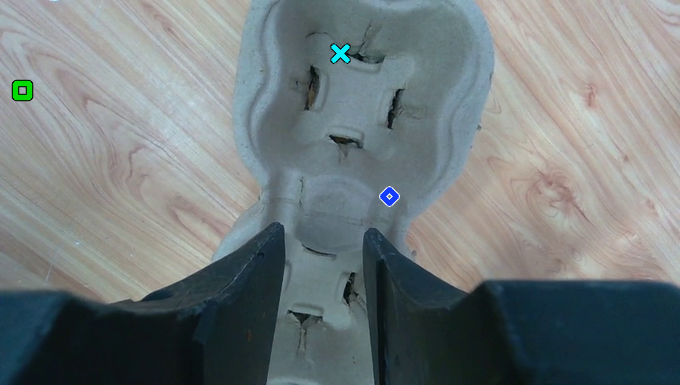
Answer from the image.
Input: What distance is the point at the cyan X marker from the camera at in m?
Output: 0.169 m
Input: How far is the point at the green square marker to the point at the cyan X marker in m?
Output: 0.196 m
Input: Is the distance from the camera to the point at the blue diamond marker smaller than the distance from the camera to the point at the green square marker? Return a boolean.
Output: True
